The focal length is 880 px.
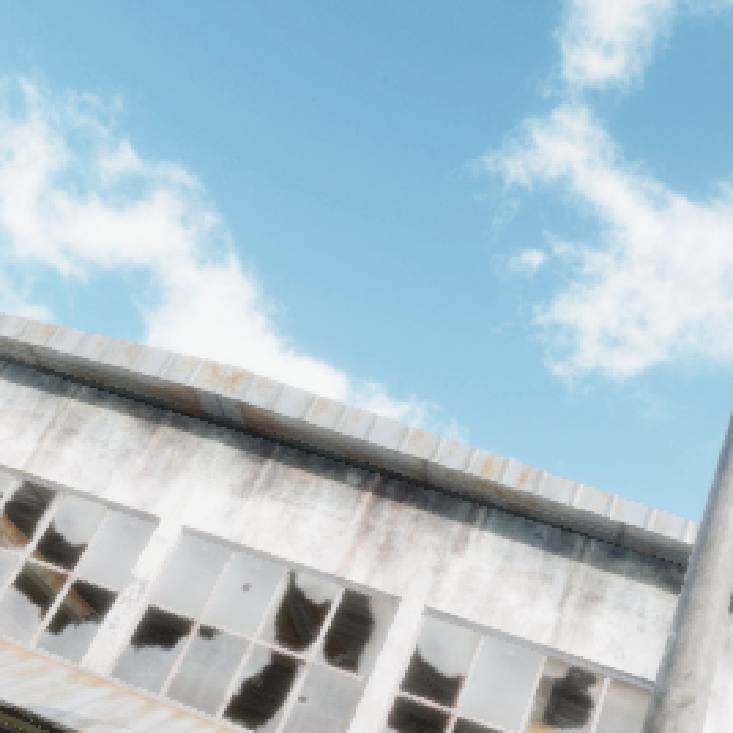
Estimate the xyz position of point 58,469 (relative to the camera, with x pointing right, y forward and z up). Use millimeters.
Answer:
(-5086, 14516, -1808)

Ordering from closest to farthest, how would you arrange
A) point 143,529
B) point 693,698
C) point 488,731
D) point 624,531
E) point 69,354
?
point 693,698 → point 624,531 → point 69,354 → point 143,529 → point 488,731

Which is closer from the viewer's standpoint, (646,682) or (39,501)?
(646,682)

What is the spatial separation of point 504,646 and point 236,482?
7491 millimetres

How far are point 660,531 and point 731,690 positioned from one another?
2383mm

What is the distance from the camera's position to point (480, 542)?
513 inches

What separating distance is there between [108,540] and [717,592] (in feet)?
63.4

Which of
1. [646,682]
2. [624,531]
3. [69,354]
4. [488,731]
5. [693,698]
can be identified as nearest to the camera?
[693,698]

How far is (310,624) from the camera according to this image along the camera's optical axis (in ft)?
65.2

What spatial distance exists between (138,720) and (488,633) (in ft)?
16.6

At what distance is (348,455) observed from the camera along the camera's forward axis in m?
14.2

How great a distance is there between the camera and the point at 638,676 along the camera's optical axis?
11532 millimetres

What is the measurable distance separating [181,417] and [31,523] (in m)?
11.2

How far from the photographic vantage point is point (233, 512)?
540 inches

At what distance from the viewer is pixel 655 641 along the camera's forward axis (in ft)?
38.8

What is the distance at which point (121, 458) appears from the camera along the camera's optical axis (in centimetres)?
1455

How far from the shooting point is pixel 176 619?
26.3m

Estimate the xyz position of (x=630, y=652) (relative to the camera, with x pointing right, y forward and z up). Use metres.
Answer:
(3.75, 11.77, -4.08)

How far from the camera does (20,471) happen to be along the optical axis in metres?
14.6

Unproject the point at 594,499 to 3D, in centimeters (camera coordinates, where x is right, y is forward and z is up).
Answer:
(337, 1265, -202)

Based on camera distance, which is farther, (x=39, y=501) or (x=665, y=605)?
(x=39, y=501)

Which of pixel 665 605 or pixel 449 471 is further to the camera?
pixel 449 471

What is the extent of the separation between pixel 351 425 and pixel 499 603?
11.8 ft
